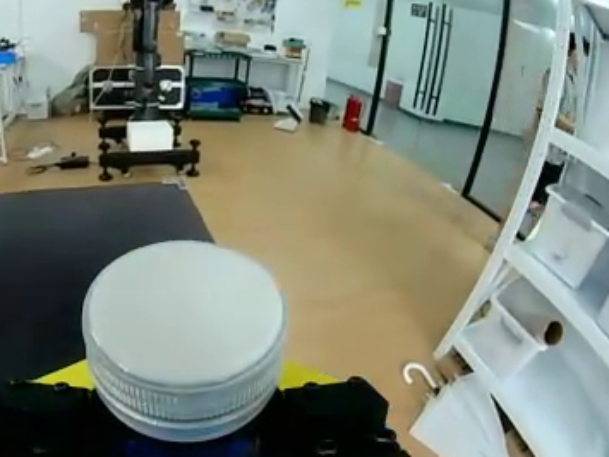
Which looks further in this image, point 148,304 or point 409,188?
point 409,188

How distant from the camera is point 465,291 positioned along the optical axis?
1.909 metres

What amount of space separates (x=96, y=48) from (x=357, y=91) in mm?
3050

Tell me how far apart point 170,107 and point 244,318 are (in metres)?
3.511

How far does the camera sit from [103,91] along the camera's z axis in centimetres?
282.0

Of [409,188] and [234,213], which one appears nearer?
[234,213]

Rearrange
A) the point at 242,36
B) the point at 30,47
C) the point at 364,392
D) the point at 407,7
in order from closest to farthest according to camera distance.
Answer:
the point at 364,392 → the point at 30,47 → the point at 407,7 → the point at 242,36

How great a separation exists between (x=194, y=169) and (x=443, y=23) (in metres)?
2.855

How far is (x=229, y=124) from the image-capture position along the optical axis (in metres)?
3.533

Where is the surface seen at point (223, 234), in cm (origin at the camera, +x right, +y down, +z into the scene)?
(-42.3, 3.2, 187.8)

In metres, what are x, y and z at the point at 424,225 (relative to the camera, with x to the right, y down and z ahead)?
(0.861, -0.016, 2.485)

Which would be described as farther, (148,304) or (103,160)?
(103,160)

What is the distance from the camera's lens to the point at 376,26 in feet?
12.533

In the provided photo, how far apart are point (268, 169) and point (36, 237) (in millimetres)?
2395

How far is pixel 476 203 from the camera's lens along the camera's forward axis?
3.126 m

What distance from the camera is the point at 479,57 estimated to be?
9.264 ft

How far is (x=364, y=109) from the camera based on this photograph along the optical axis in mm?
4227

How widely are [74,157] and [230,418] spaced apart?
2.768 meters

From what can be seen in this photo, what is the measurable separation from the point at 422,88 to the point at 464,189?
1.117m

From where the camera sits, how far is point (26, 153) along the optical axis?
2.156 meters

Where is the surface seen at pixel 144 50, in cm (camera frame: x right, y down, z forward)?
(-93.6, -113.3, 192.1)

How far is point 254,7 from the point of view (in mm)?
3778

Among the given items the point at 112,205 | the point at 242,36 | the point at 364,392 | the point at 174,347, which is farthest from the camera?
the point at 242,36
